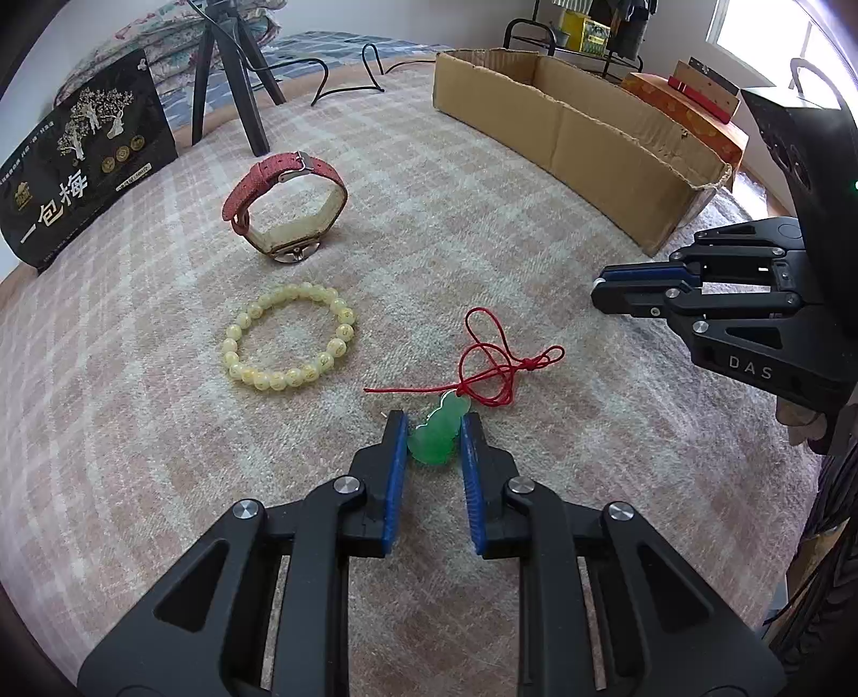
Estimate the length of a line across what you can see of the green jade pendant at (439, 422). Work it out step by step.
True size ≈ 2.9 cm
Endpoints: (423, 463), (453, 390)
Size in the image = √((453 - 423)² + (463 - 390)²) = 79 px
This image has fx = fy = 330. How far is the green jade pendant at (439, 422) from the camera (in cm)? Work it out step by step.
Depth = focal length × true size / size in the image = 330 × 2.9 / 79 = 12.1 cm
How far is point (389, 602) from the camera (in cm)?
8.7
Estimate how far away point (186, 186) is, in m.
0.198
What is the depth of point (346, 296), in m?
0.147
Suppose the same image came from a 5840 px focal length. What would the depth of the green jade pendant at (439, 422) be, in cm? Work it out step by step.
Depth = focal length × true size / size in the image = 5840 × 2.9 / 79 = 214.4 cm
